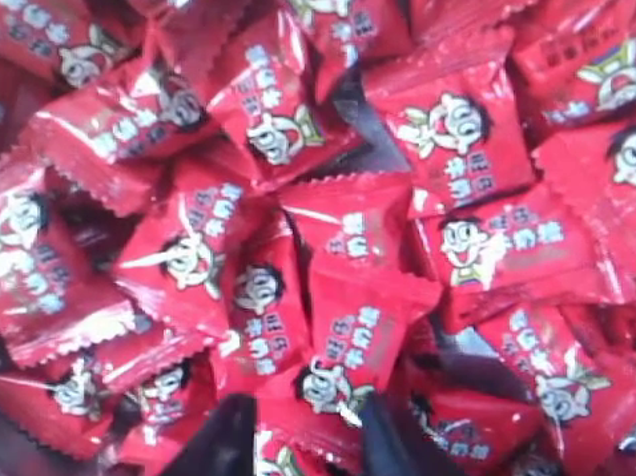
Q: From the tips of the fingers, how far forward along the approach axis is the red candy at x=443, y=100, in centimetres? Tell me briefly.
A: To be level with the red candy at x=443, y=100, the gripper must still advance 3.2 centimetres.
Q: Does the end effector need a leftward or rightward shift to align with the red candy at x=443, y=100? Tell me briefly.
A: The lateral correction needed for the red candy at x=443, y=100 is to the right.
